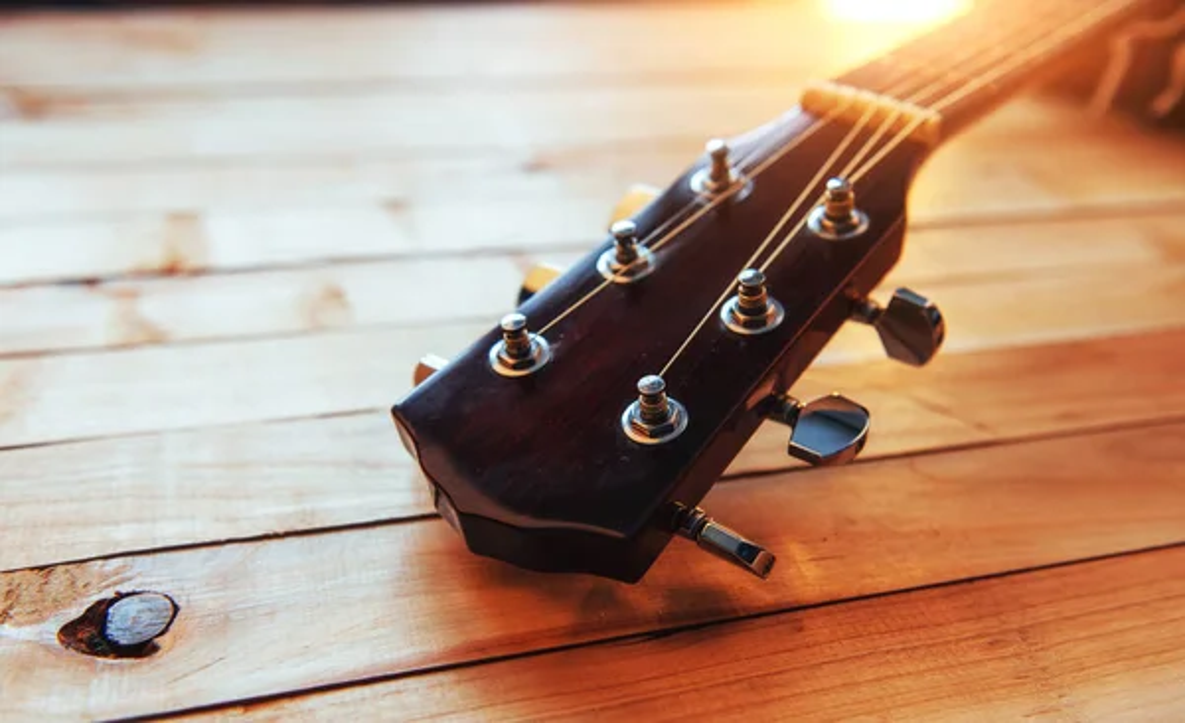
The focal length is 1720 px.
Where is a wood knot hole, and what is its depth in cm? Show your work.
Location: (121, 625)
Edges: (58, 641), (180, 609)
Size in pixels = √((180 − 58)² + (641 − 609)²) = 126 px
Physical size ≈ 3.4 cm
Depth = focal length × physical size / size in pixels = 1720 × 3.4 / 126 = 46.4 cm
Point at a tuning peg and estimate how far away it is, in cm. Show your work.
Location: (725, 542)
Edges: (680, 516), (771, 569)
Size in pixels = √((771 − 680)² + (569 − 516)²) = 105 px
Physical size ≈ 2.6 cm
Depth = focal length × physical size / size in pixels = 1720 × 2.6 / 105 = 42.6 cm
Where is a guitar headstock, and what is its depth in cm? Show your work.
Location: (674, 354)
Edges: (457, 528), (927, 149)
Size in pixels = √((927 − 457)² + (528 − 149)²) = 604 px
Physical size ≈ 15.8 cm
Depth = focal length × physical size / size in pixels = 1720 × 15.8 / 604 = 45.0 cm
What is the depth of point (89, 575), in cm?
47.3
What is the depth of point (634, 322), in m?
0.46
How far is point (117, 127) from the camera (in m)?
0.69
